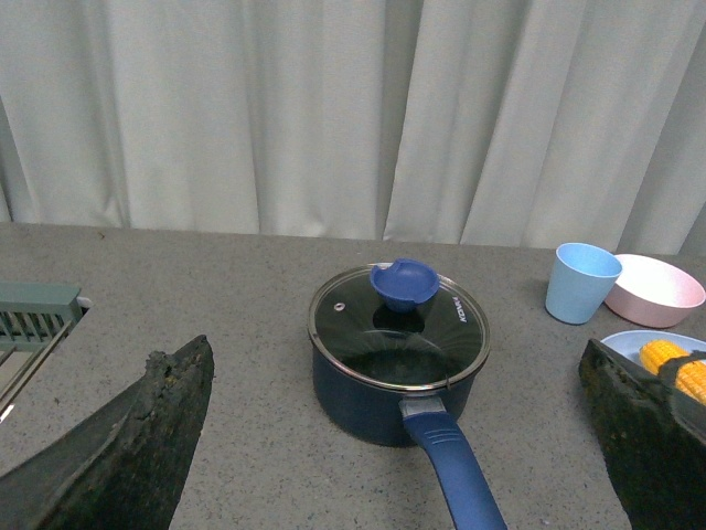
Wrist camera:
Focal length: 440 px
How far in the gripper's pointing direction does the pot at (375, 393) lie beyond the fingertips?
0.174 m
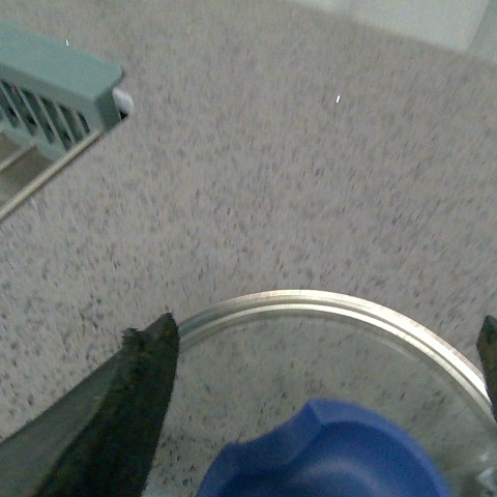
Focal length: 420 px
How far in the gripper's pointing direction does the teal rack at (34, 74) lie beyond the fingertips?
0.208 m
